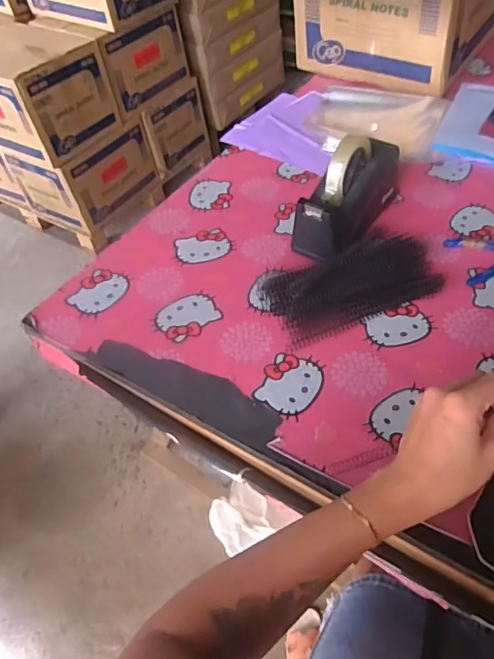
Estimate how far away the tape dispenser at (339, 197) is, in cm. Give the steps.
Edges: (385, 142), (305, 257)
Real size ≈ 20.2 cm
Size in the image = sqrt((385 - 305)^2 + (257 - 142)^2) = 140 px
Focal length ≈ 510 px
Depth = focal length * real size / size in the image = 510 * 20.2 / 140 = 73.6 cm
